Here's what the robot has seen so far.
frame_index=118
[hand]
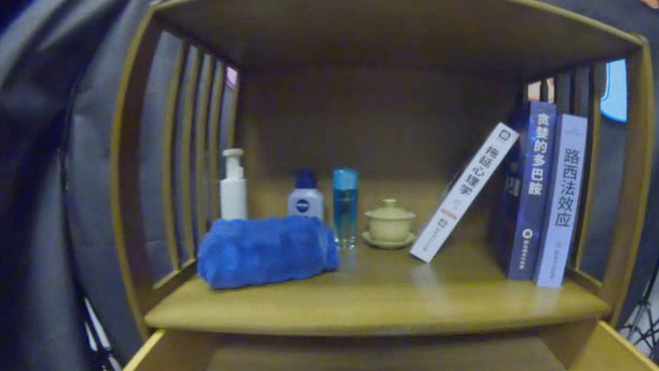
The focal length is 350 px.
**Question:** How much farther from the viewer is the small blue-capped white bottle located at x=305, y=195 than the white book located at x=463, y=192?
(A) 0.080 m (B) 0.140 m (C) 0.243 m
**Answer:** (B) 0.140 m

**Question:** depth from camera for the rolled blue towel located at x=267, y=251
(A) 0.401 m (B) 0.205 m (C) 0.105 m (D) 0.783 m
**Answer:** (A) 0.401 m

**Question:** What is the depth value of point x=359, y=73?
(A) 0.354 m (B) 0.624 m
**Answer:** (B) 0.624 m

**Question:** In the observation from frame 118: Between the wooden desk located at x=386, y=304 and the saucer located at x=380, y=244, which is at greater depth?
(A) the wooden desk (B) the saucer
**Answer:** (B) the saucer

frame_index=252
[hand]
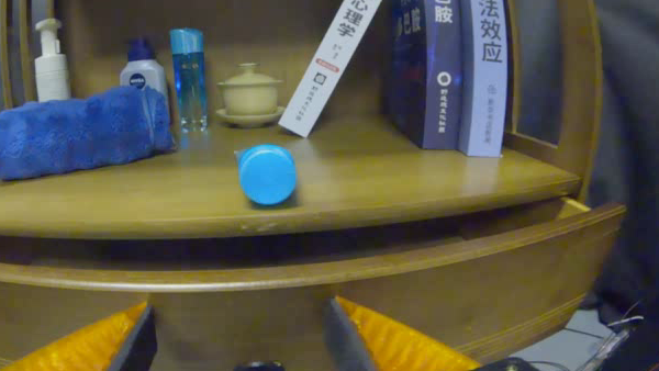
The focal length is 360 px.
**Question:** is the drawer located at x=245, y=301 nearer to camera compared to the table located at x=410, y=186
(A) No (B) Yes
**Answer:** (B) Yes

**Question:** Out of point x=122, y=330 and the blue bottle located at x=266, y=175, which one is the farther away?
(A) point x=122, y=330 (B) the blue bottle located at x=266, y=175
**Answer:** (B) the blue bottle located at x=266, y=175

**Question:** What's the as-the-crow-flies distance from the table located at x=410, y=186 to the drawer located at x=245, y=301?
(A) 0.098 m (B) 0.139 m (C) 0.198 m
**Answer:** (B) 0.139 m

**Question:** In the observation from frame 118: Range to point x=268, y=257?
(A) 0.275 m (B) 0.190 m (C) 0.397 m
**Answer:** (C) 0.397 m

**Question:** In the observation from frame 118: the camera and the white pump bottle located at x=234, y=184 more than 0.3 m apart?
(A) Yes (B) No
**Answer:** (A) Yes

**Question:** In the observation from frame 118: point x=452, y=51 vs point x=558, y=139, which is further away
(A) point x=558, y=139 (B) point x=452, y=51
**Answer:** (B) point x=452, y=51

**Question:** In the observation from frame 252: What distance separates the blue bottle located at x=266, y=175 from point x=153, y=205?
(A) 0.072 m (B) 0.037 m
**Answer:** (A) 0.072 m

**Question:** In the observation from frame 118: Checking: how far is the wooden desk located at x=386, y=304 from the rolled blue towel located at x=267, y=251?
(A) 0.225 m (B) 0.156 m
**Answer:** (B) 0.156 m

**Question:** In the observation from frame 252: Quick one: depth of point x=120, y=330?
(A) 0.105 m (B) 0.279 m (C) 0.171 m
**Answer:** (A) 0.105 m

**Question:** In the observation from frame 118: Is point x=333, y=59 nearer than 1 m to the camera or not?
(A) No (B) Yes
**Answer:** (B) Yes

